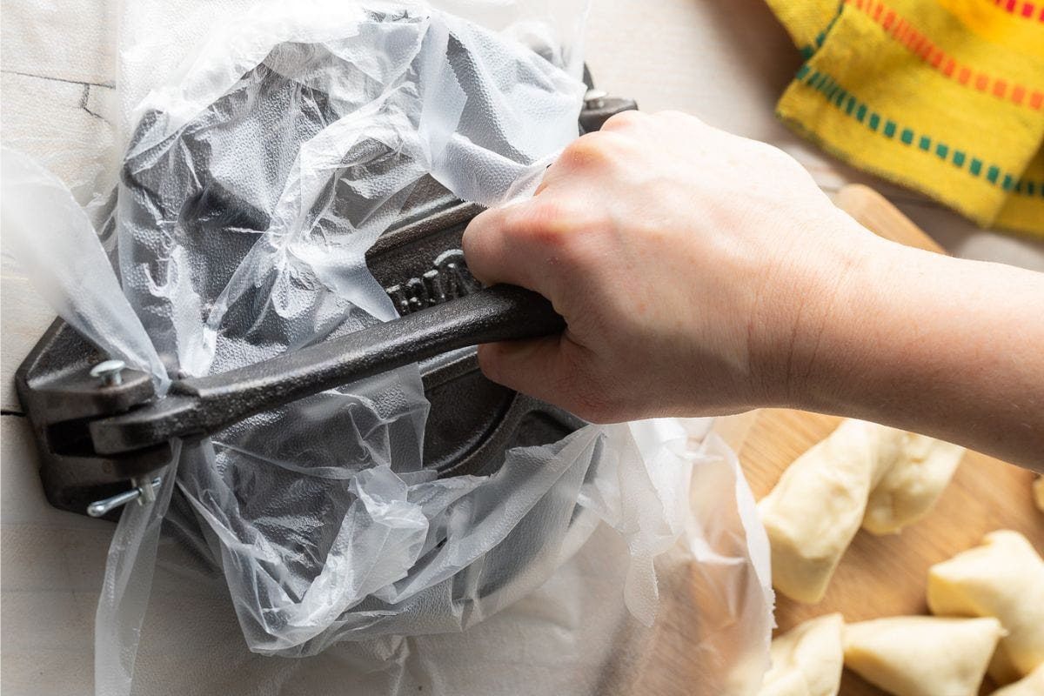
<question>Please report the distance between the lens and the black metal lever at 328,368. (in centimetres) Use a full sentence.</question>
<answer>From where the picture was taken, the black metal lever at 328,368 is about 46.3 centimetres away.</answer>
